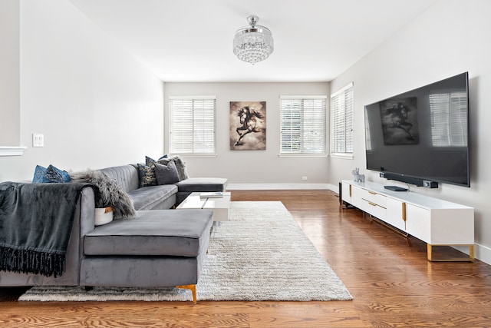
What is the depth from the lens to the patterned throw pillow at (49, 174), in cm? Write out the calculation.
Edges: (32, 177), (70, 177)
True size parallel to the image plane ≈ 30.5 cm
Size in pixels = 70 − 32 = 38 px
Focal length ≈ 260 px
Distance from the camera = focal length × true size ÷ size in pixels = 260 × 30.5 ÷ 38 = 208.7 cm
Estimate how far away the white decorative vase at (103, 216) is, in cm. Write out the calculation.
Edges: (102, 207), (102, 225)
True size parallel to the image plane ≈ 12.9 cm
Size in pixels = 225 − 207 = 18 px
Distance from the camera = focal length × true size ÷ size in pixels = 260 × 12.9 ÷ 18 = 186.3 cm
